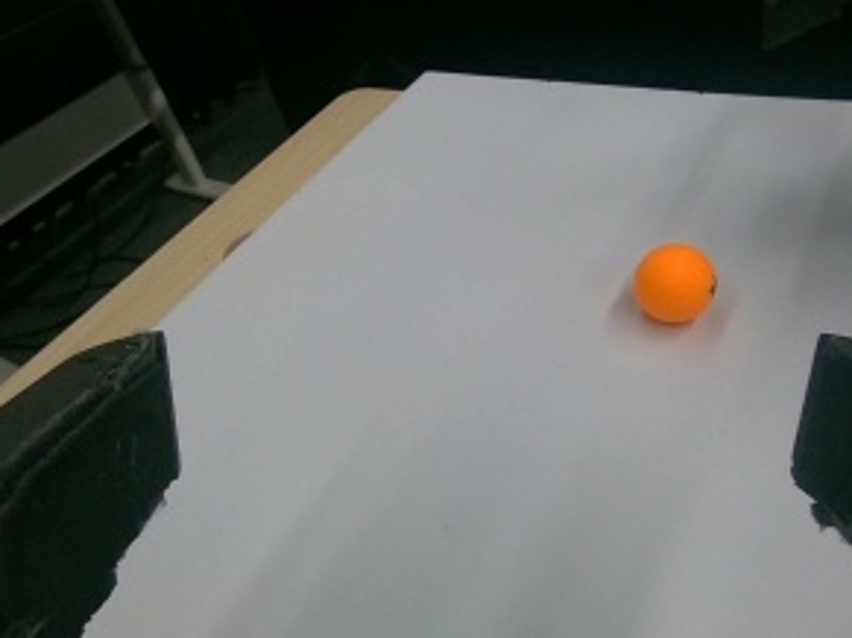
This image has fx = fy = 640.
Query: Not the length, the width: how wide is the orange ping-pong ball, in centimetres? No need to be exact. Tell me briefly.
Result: Close to 4 centimetres.
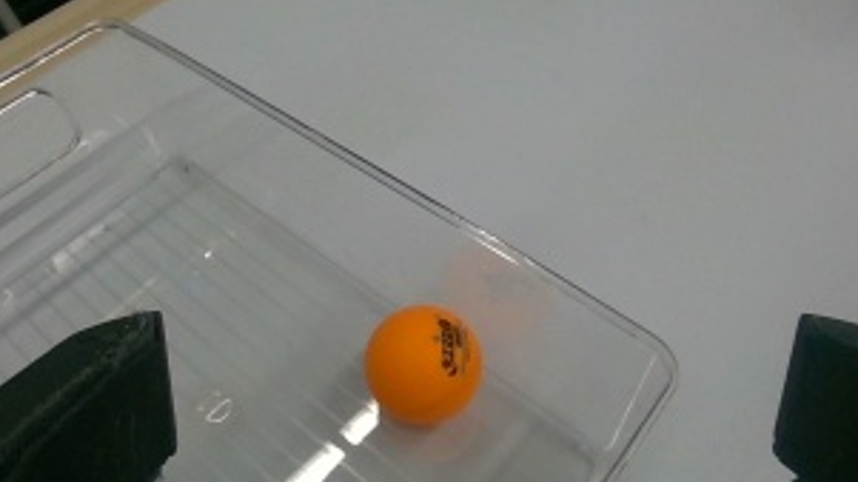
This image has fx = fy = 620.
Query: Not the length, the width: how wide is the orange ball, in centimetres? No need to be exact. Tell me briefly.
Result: Close to 4 centimetres.
